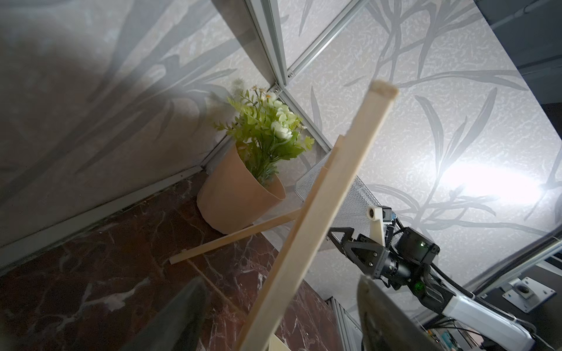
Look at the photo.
**Question:** Estimate how far from the lens point (497, 42) is. Roughly is fine.
**Answer:** approx. 598 mm

**Question:** Find which of point (130, 193) and point (377, 305) lies farther from the camera.
**Answer:** point (130, 193)

**Question:** How distant is point (409, 25) from point (58, 111)? Roughly is fine.
**Answer:** approx. 832 mm

**Question:** What's the z-distance of point (123, 221) from the camera? Roughly is fine.
**Answer:** approx. 347 mm

**Question:** From this vantage point, how far off is point (409, 25)? Roughly is fine.
**Answer:** approx. 610 mm

**Question:** What distance is point (58, 111) from the camera at? Roughly is fine.
**Answer:** approx. 171 mm

**Question:** depth of point (108, 37)
Roughly is fine.
**Answer:** approx. 155 mm

**Question:** how far between point (123, 221) and point (108, 37)
Roughly is fine.
**Answer:** approx. 298 mm

